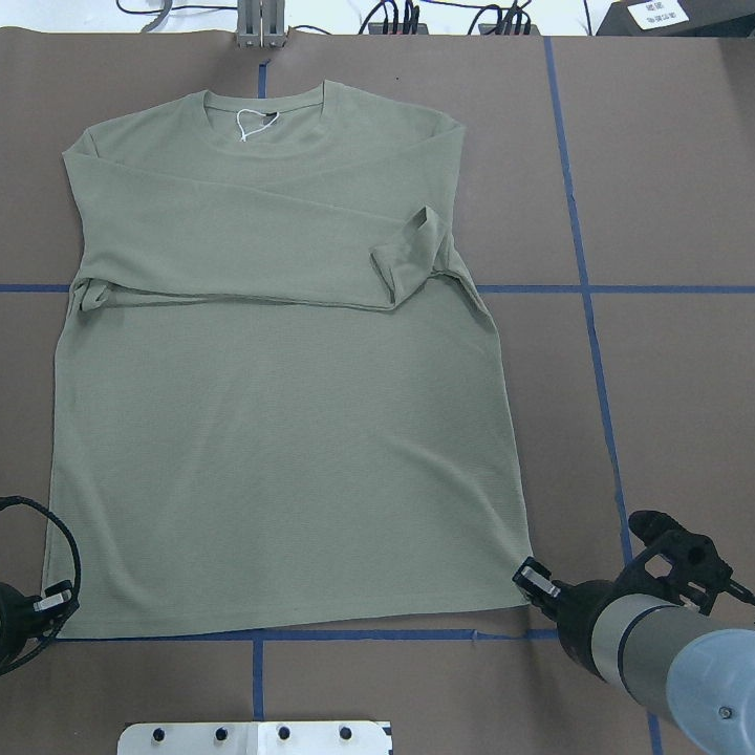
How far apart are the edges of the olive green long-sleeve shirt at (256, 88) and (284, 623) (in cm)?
69.3
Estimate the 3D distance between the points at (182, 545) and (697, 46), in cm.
98.5
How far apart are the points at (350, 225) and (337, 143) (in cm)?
13.0
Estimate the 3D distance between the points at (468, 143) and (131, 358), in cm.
52.4
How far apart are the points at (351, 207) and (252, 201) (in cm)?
12.7
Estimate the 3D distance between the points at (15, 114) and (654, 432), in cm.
89.8
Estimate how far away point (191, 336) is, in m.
0.875
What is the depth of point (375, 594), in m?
0.769
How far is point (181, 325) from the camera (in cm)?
88.1
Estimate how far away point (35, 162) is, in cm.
96.7
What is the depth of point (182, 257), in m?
0.905
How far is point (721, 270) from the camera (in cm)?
91.9
